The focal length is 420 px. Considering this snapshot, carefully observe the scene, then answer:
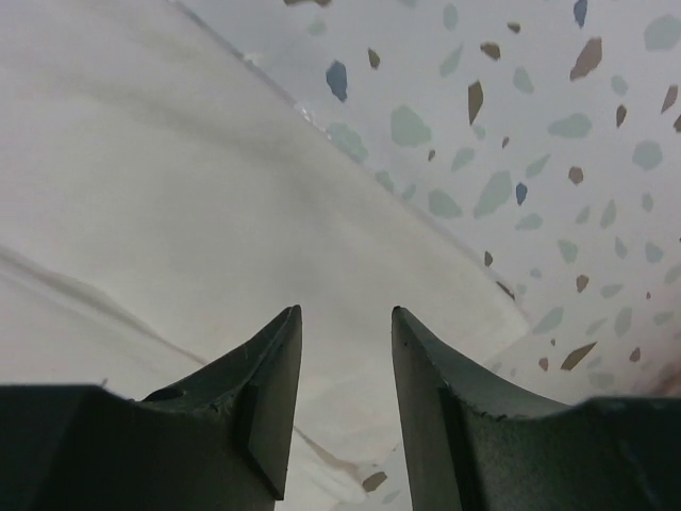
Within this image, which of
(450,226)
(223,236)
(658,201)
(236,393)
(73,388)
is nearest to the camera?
(73,388)

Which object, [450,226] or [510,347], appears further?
[510,347]

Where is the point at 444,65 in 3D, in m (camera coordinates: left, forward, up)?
(-0.043, 0.186, 0.088)

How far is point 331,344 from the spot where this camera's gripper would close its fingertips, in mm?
83

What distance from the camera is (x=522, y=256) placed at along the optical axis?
0.231m

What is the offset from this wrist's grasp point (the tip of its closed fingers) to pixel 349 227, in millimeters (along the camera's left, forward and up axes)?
(-2, 56, 35)

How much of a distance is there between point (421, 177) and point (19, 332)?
203 millimetres

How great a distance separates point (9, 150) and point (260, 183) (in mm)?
99

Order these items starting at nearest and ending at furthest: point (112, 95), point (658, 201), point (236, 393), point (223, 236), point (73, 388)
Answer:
point (73, 388) < point (236, 393) < point (112, 95) < point (223, 236) < point (658, 201)

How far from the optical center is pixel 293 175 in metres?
0.191

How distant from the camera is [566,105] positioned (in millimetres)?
204

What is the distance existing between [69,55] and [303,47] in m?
0.090

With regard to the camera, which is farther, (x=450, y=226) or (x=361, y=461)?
(x=361, y=461)

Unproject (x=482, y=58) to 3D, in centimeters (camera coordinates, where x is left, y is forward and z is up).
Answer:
(-6.0, 18.8, 9.2)

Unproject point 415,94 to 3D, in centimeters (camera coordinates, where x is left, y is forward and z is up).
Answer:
(-3.0, 18.8, 7.6)

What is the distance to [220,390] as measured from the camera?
0.239ft

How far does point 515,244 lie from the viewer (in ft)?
0.745

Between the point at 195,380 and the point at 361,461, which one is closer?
the point at 195,380

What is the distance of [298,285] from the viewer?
8.30 inches

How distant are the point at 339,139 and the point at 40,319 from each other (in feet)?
0.529

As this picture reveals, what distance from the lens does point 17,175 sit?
16.9cm

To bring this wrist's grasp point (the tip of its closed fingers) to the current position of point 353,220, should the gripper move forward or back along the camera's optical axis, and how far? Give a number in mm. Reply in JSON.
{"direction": "forward", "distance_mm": 55}

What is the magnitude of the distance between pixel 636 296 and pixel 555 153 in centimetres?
11.6

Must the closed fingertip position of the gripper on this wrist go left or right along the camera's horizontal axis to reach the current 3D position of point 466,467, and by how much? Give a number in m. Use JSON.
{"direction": "right", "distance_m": 0.018}

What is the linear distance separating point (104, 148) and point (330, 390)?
16.4cm

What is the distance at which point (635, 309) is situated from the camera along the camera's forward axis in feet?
0.859

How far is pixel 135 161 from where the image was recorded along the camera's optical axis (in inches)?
6.92
